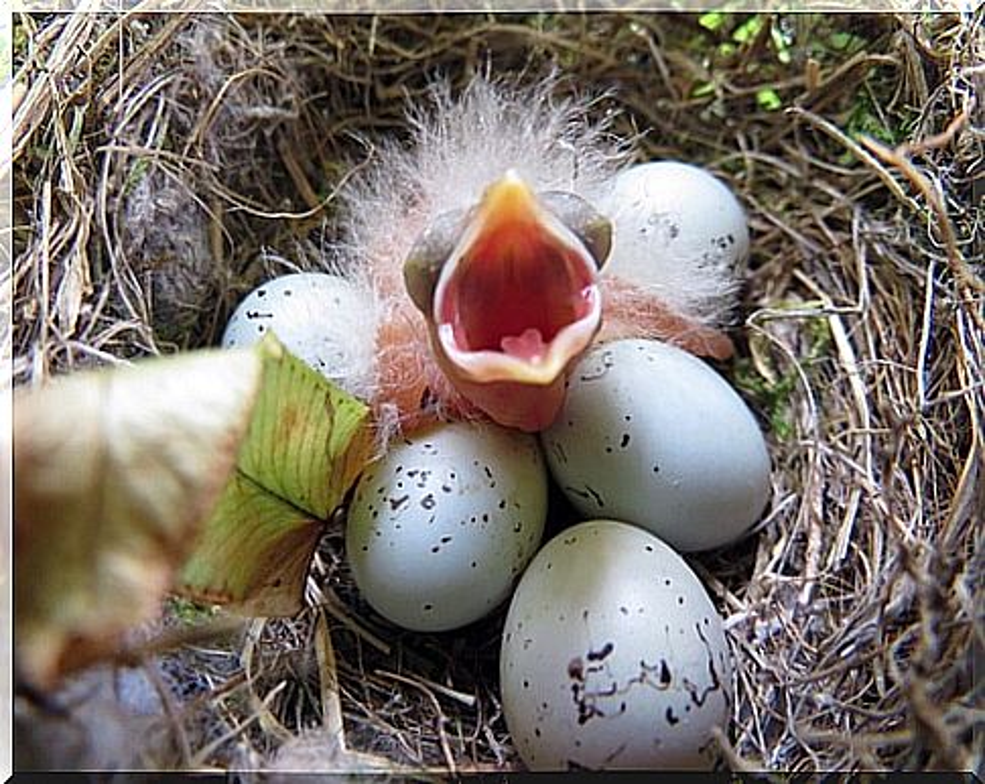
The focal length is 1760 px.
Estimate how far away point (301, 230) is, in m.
0.156
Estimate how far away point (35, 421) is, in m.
0.104
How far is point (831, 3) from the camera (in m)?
0.161
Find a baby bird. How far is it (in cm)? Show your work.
Pixel: (502, 260)
Opposite edges: (437, 86), (559, 407)
Apparent size = √((559 − 437)² + (407 − 86)²) = 343 px
Real size ≈ 2.7 cm
Distance = focal length × real size / apparent size = 1760 × 2.7 / 343 = 13.9 cm
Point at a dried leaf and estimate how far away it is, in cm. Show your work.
Pixel: (114, 496)
Opposite edges: (21, 675), (191, 354)
Apparent size = √((191 − 21)² + (675 − 354)²) = 363 px
Real size ≈ 2.1 cm
Distance = focal length × real size / apparent size = 1760 × 2.1 / 363 = 10.2 cm
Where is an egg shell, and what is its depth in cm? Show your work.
Pixel: (612, 655)
Opposite edges: (581, 523), (638, 766)
Apparent size = √((638 − 581)² + (766 − 523)²) = 250 px
Real size ≈ 1.7 cm
Distance = focal length × real size / apparent size = 1760 × 1.7 / 250 = 12.0 cm
